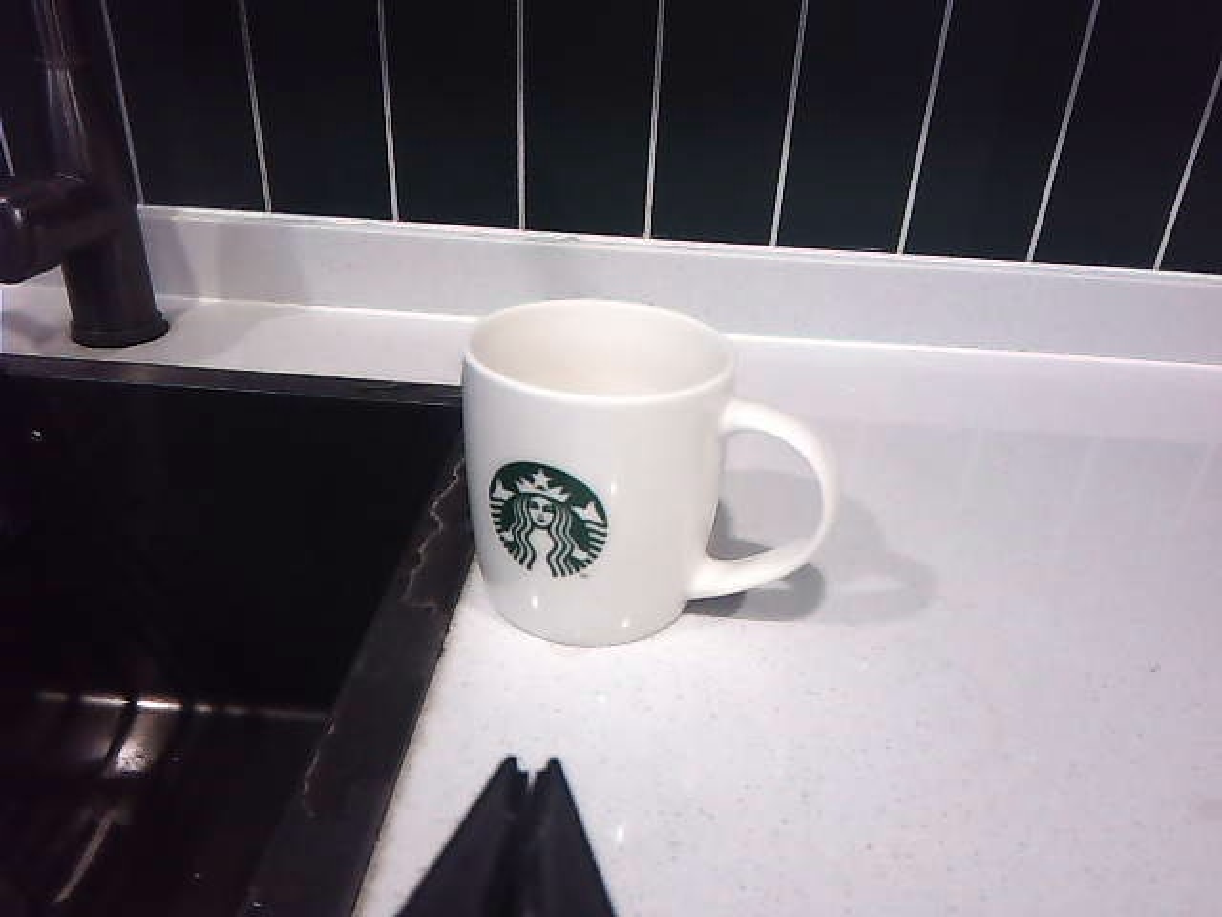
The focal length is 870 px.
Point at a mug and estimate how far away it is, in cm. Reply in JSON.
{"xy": [600, 405], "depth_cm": 23.8}
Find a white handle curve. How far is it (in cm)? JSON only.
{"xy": [718, 577], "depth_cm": 28.8}
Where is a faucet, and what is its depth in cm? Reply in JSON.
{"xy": [69, 218], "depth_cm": 42.6}
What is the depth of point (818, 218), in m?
0.519
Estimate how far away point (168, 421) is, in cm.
43.5
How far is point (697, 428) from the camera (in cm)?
25.4
